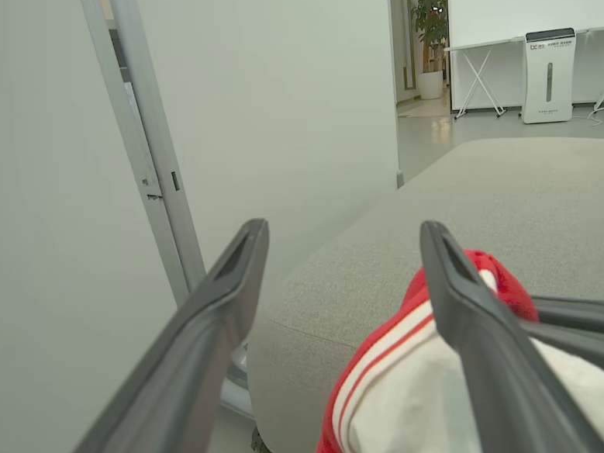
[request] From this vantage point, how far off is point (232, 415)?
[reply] The camera is 30.9 in from point (232, 415).
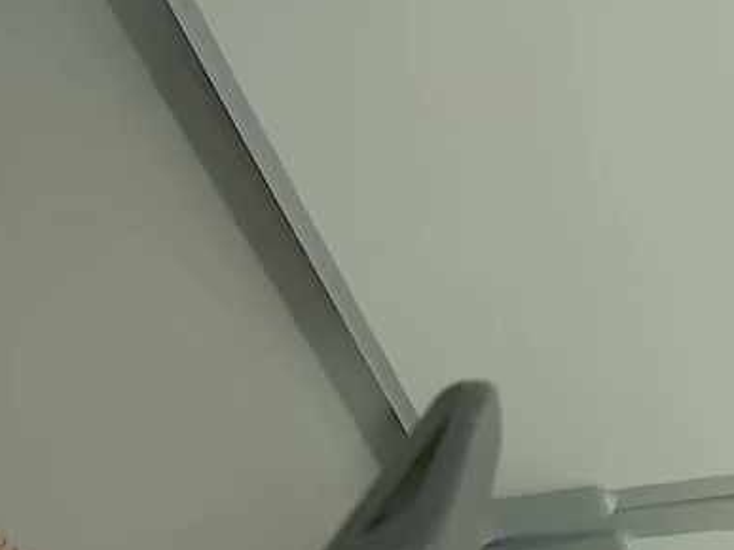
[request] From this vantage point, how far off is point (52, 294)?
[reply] The camera is 27.3 in from point (52, 294).
